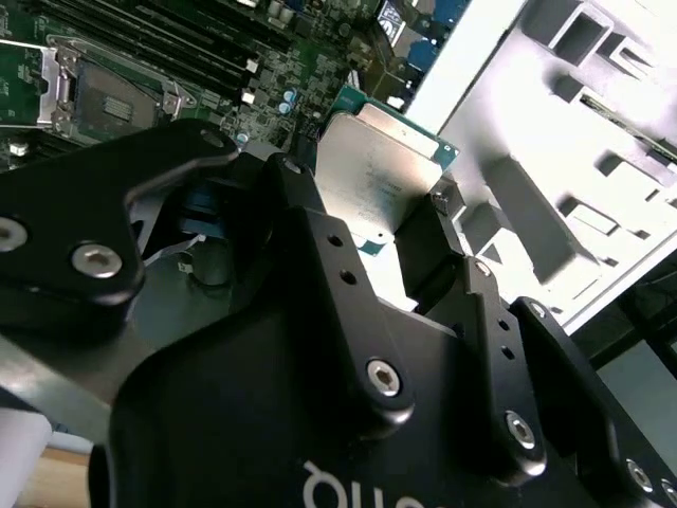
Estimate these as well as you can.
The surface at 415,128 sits 14.1 centimetres from the camera.
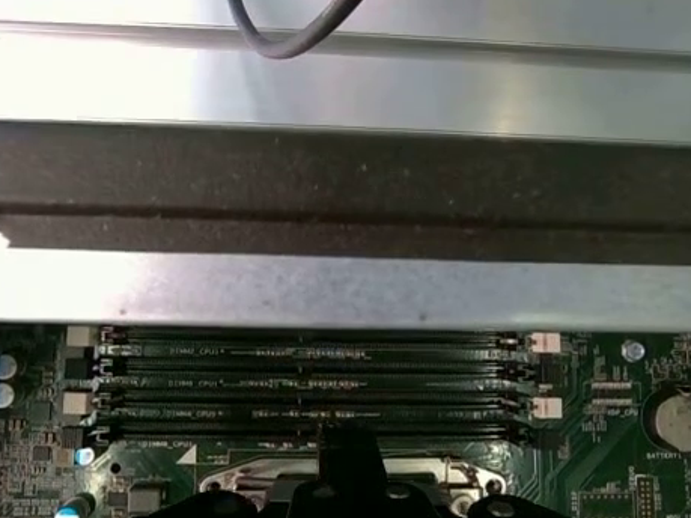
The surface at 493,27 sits 25.6 centimetres from the camera.
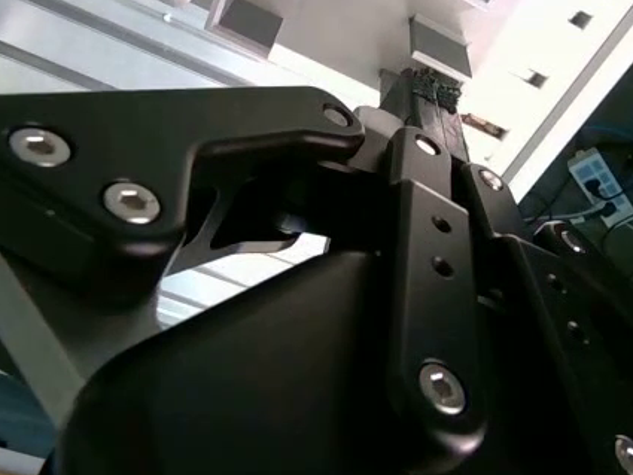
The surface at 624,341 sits 10.8 centimetres from the camera.
